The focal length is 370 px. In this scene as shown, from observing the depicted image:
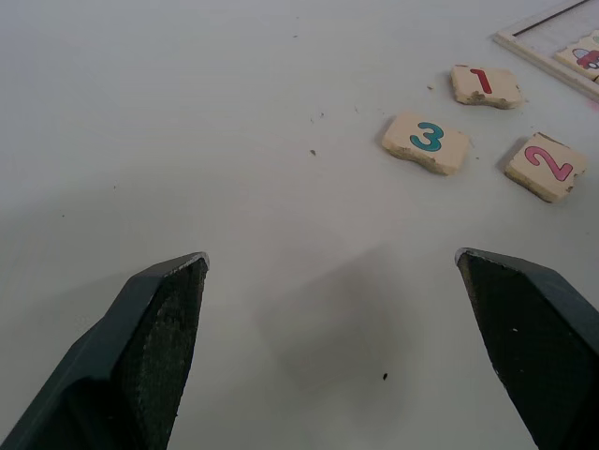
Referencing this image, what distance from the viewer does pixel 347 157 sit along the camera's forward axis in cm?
15.9

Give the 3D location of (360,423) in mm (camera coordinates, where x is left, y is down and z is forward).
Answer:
(-17, 56, 103)

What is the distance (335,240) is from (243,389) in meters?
0.059

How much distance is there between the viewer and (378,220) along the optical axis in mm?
142

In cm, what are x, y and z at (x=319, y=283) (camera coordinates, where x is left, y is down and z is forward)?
(-0.7, 2.0, 12.5)

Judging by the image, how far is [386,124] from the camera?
0.571 ft

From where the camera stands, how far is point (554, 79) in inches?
8.37

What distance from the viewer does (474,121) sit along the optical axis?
0.600 ft

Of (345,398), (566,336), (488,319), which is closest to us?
(566,336)

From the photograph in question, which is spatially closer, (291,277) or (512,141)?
(291,277)

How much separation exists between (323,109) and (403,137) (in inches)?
1.58

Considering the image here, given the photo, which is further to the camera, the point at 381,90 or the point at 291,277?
the point at 381,90

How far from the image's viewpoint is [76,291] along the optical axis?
4.49 inches

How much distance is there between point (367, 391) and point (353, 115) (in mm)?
121

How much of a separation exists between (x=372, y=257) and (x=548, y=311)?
2.74 inches

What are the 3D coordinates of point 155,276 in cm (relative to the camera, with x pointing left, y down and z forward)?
(2.9, 1.0, 7.4)

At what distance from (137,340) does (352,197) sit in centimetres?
10.3

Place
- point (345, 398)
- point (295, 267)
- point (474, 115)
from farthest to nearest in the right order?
point (474, 115)
point (295, 267)
point (345, 398)

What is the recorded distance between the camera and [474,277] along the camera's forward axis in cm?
9.2

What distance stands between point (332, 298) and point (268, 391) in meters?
0.036

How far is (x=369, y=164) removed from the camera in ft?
0.518

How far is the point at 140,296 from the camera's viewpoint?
68 millimetres

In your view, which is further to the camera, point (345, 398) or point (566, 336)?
point (345, 398)
